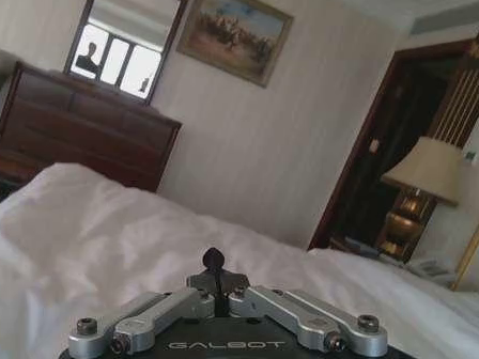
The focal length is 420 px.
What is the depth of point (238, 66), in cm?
339.9
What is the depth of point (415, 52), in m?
3.303
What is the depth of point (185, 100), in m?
3.399
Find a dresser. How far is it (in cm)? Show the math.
Position in the image: (59, 118)
Edge pixels: (5, 105), (169, 155)
Size in pixels = √((169 - 5)² + (155 - 105)²) = 171 px
True size ≈ 112.6 cm
Distance = focal length · true size / size in pixels = 420 · 112.6 / 171 = 276.6 cm
